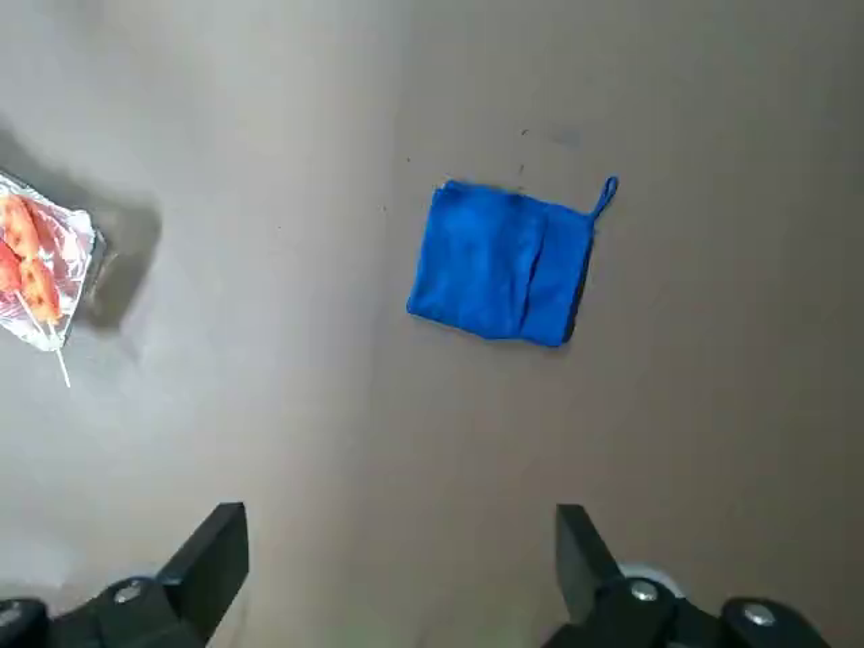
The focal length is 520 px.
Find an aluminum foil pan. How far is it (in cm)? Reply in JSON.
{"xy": [70, 239], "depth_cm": 55.8}
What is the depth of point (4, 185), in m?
0.546
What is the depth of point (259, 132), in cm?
54.5
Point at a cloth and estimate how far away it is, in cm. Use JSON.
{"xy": [502, 263], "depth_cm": 54.0}
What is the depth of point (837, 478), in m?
0.567
